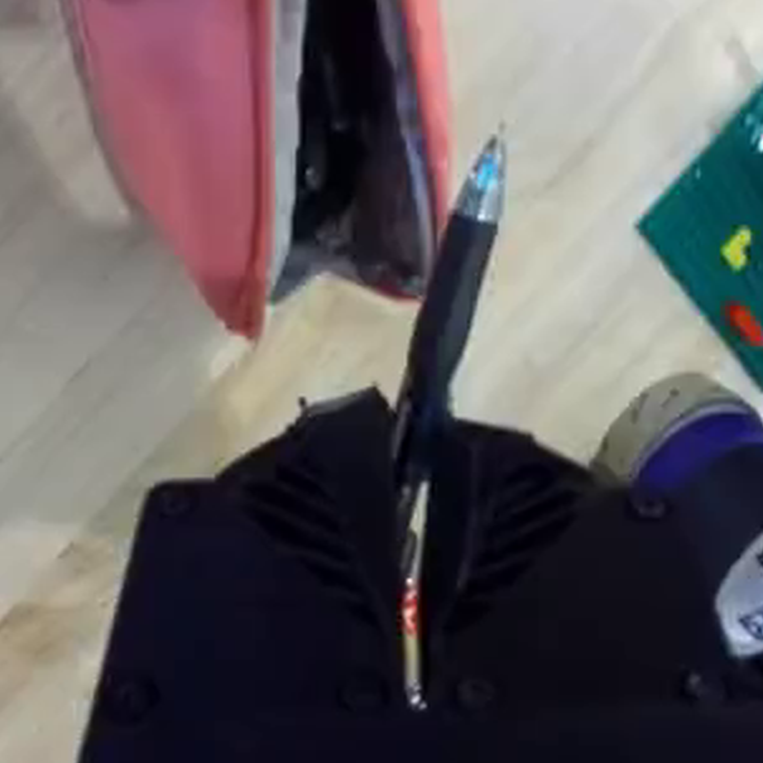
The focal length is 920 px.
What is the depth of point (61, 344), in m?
0.330
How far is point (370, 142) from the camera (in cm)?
30.4
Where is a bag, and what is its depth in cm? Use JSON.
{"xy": [253, 34], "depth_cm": 22.7}
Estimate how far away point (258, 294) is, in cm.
25.8
